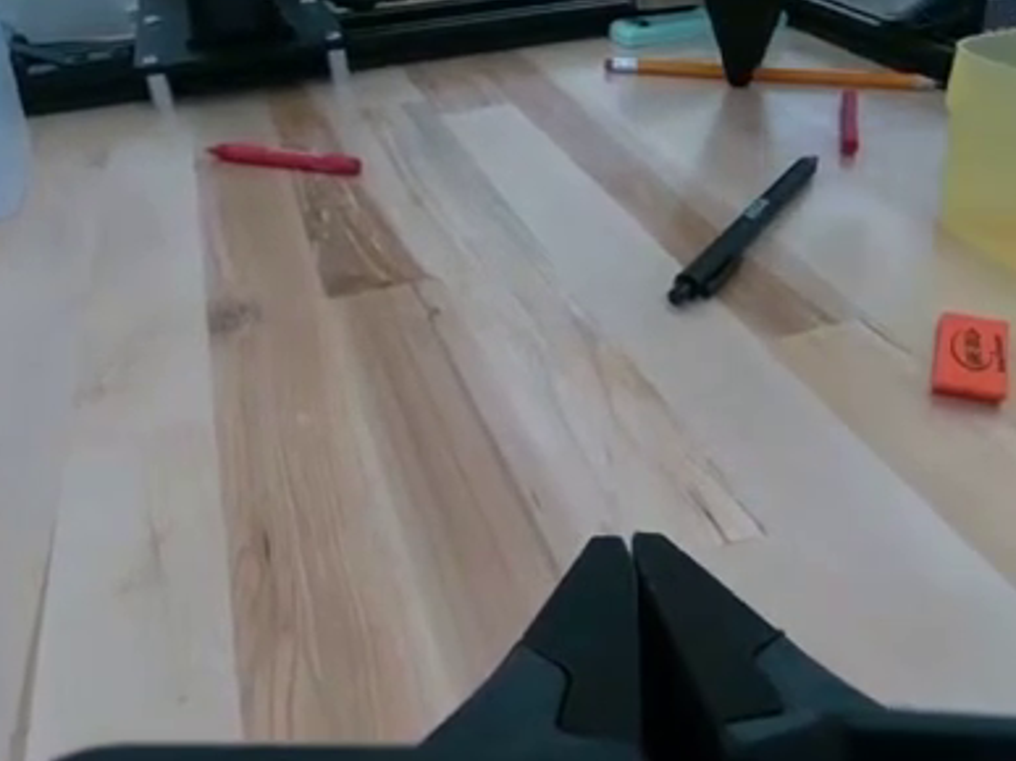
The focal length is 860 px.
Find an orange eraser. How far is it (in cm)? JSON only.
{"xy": [970, 358], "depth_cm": 26.5}
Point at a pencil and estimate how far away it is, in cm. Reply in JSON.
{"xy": [626, 66], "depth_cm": 51.9}
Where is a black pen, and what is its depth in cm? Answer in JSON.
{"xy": [702, 279], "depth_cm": 30.8}
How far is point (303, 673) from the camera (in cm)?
19.2
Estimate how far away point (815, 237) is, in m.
0.344
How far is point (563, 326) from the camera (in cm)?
29.8
